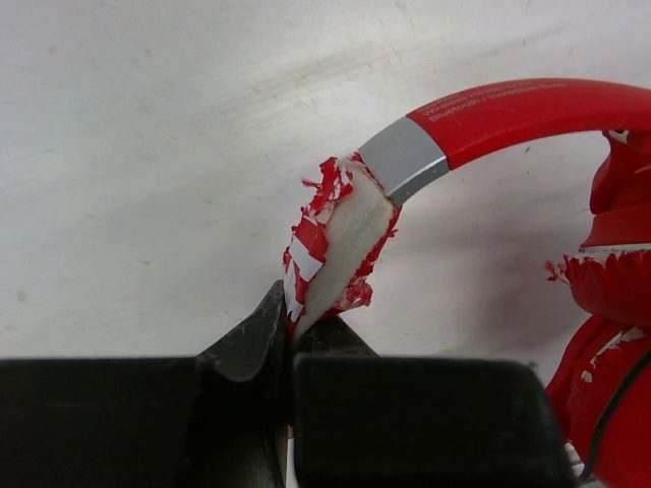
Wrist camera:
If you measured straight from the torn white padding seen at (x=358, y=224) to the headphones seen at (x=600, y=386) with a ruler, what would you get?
0.119 metres
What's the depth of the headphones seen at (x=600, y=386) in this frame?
0.139 metres
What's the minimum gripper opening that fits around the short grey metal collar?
0.014 metres
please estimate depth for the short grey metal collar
0.085 metres
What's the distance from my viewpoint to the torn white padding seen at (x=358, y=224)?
0.086 metres
